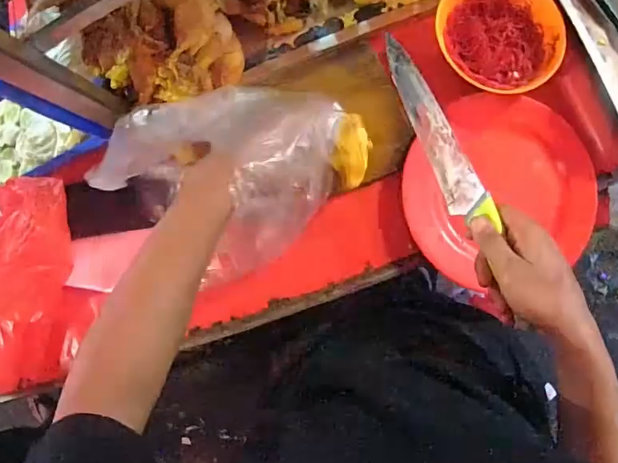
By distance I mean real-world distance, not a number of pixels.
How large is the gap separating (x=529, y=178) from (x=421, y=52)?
0.207 metres

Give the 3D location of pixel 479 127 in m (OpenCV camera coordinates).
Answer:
(0.203, -0.123, 0.553)

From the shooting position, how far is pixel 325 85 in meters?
0.564

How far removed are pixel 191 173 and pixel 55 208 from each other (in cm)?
20.3

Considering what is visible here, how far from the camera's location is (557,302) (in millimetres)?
353

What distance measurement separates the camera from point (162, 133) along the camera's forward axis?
449 mm

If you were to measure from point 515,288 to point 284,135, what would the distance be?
0.797 feet

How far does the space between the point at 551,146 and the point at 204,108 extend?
0.386 meters

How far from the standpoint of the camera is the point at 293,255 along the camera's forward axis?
555 millimetres

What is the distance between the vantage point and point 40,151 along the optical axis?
615 millimetres

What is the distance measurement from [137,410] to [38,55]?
1.084 feet

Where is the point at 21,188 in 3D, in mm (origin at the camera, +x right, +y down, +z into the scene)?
(-348, -50, 522)

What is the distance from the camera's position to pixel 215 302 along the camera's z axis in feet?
1.873

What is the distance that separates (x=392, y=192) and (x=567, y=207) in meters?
0.206

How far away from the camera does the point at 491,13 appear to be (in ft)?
1.671

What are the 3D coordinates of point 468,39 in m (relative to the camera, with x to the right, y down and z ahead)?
(0.183, -0.220, 0.516)

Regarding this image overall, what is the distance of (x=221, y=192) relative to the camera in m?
0.411

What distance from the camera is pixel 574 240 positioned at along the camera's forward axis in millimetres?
492
